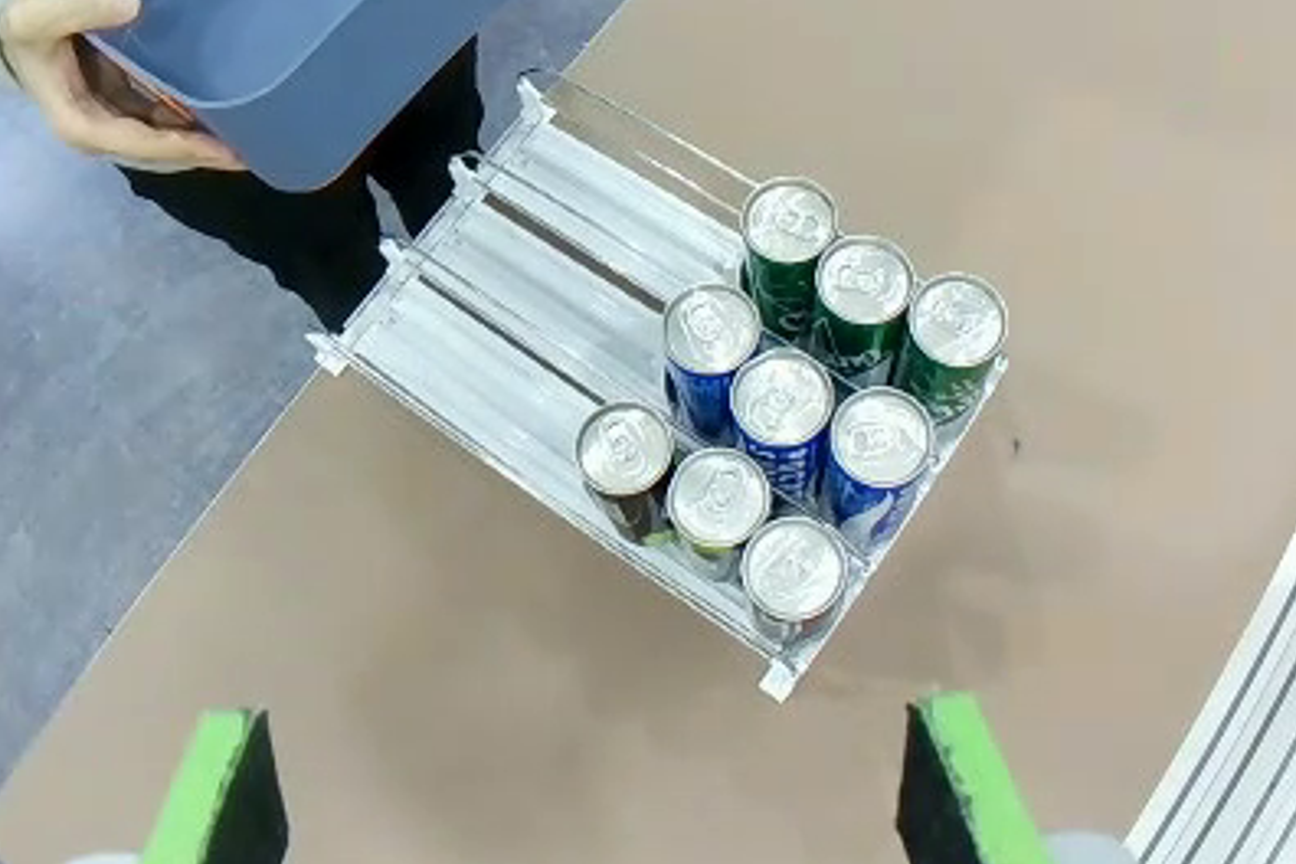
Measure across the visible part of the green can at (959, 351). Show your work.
Real size ~ 4.7 cm
Endpoints: (911, 327), (993, 368)
Size in pixels = sqrt((993 - 911)**2 + (368 - 327)**2) = 92 px
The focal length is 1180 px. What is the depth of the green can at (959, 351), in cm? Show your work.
Depth = focal length * real size / size in pixels = 1180 * 4.7 / 92 = 60.3 cm
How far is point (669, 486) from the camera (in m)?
0.594
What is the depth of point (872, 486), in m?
0.563
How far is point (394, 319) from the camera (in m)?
0.785
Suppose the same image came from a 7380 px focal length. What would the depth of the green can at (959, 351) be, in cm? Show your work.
Depth = focal length * real size / size in pixels = 7380 * 4.7 / 92 = 377.0 cm
